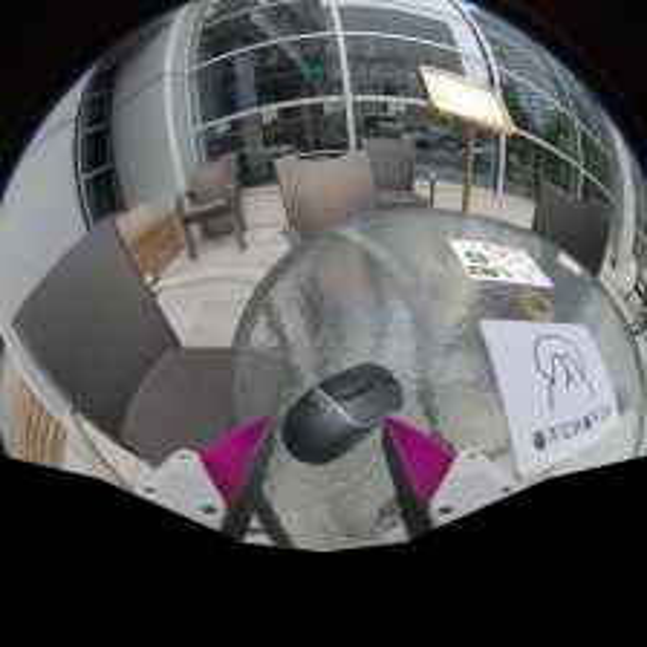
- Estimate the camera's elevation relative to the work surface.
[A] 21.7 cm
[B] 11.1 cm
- [A] 21.7 cm
